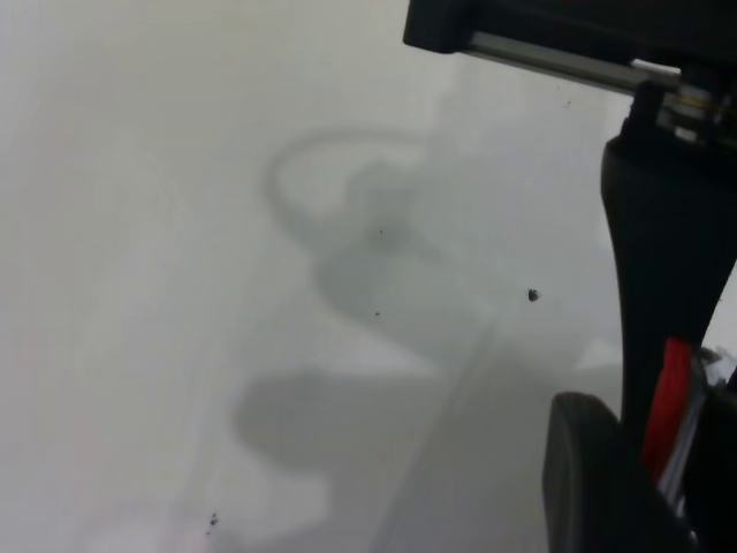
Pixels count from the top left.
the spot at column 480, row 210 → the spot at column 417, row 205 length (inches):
1
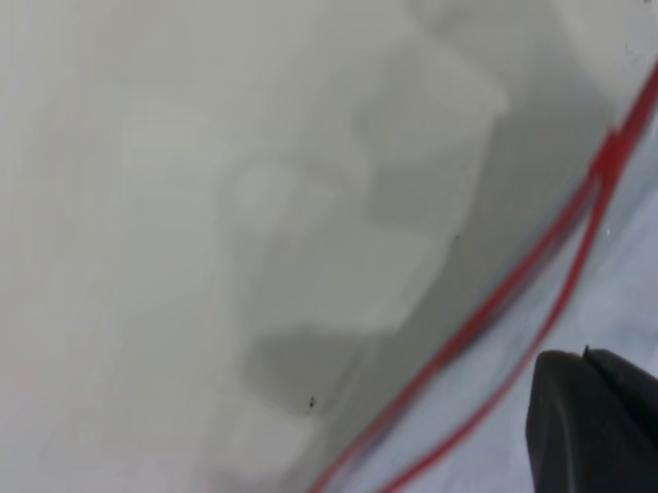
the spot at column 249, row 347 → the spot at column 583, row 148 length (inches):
6
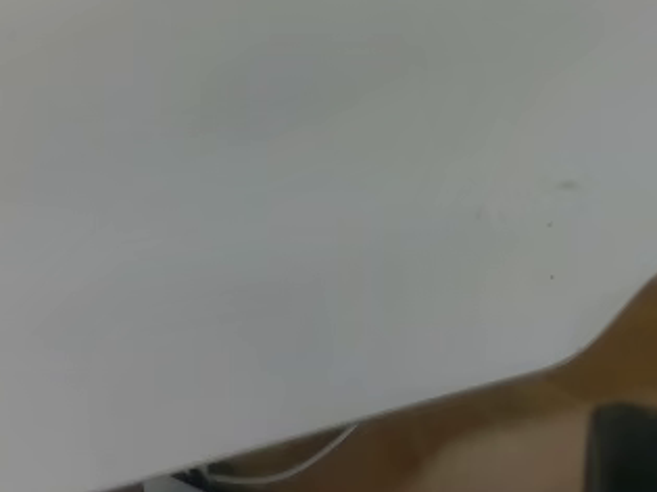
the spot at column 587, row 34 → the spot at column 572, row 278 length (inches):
3
